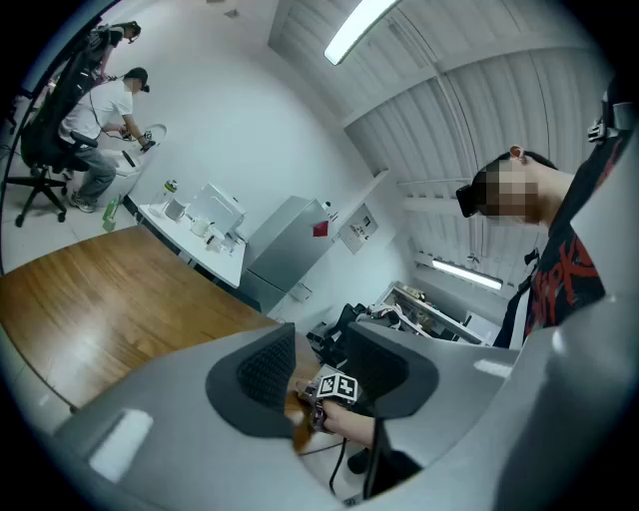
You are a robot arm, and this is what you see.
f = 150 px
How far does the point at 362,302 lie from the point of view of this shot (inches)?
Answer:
Its depth is about 104.2 in.
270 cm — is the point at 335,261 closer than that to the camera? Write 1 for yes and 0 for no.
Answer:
1
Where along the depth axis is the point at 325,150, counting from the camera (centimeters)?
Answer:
It's roughly 174.4 cm from the lens.
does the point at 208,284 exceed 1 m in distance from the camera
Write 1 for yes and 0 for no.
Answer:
0
